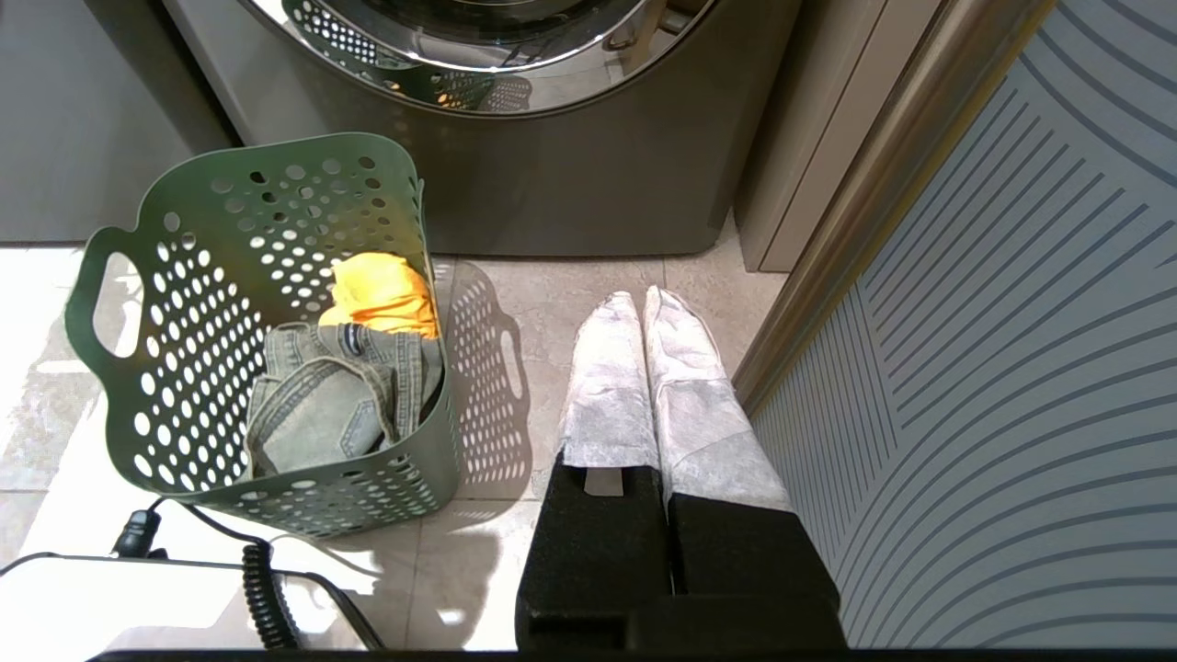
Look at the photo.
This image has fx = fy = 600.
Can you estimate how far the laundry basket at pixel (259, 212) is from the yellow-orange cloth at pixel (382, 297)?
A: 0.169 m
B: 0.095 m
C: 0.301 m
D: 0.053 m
A
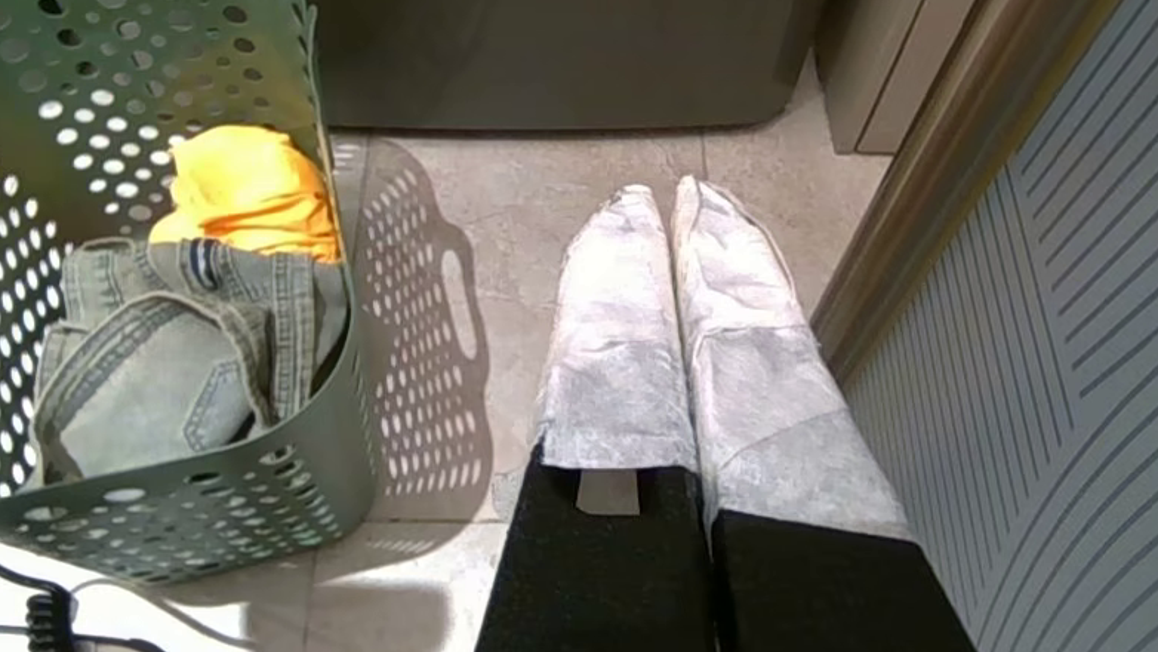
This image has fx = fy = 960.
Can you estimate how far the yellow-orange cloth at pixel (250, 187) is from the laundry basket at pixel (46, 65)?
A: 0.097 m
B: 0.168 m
B
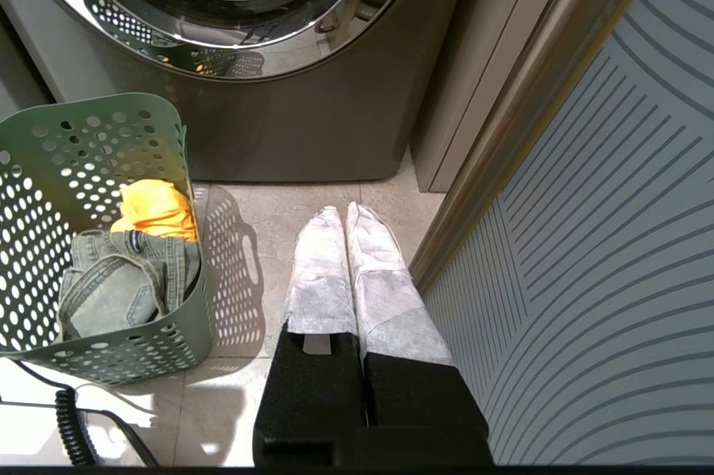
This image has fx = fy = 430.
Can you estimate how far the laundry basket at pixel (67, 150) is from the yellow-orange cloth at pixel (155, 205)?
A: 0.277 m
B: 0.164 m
B
